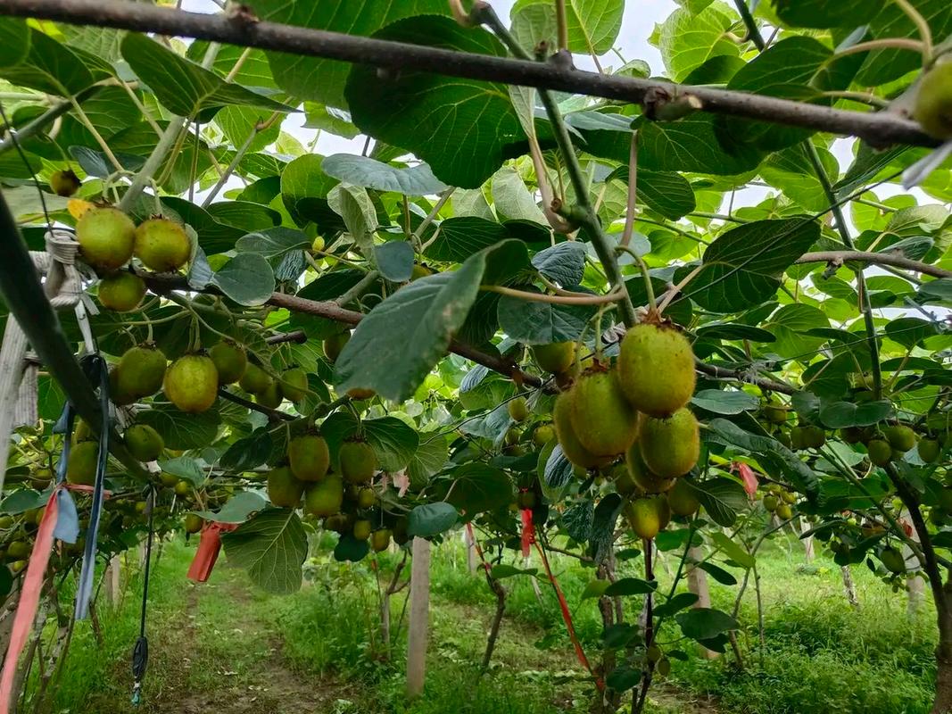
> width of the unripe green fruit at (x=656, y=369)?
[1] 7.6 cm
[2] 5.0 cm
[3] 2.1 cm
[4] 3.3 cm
2
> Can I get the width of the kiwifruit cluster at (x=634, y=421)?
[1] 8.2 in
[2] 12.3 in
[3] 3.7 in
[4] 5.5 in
3
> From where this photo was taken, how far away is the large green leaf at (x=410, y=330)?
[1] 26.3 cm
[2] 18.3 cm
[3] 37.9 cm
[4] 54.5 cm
4
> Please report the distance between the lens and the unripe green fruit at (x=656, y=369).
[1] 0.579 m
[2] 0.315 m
1
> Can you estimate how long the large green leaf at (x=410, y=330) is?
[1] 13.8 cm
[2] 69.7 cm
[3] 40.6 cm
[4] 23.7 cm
1
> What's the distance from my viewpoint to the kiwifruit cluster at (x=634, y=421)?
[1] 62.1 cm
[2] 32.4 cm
1
